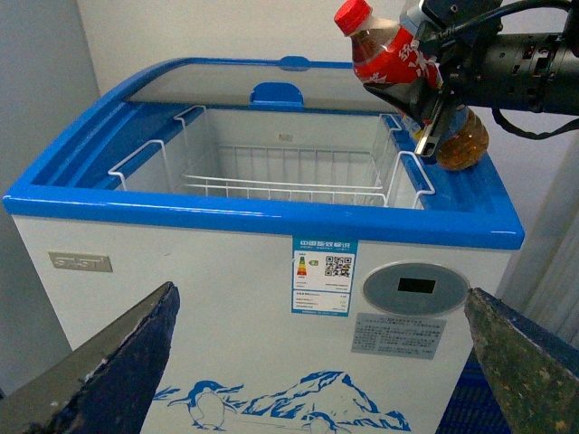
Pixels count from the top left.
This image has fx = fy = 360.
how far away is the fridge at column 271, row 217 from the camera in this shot I'd estimate 13.5 inches.
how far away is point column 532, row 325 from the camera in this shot I'd estimate 3.2 inches.
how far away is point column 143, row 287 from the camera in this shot I'd estimate 16.2 inches.
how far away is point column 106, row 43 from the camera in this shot I'd estimate 32.5 inches.
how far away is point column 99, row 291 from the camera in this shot I'd estimate 16.7 inches.
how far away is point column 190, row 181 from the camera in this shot I'd estimate 27.3 inches.
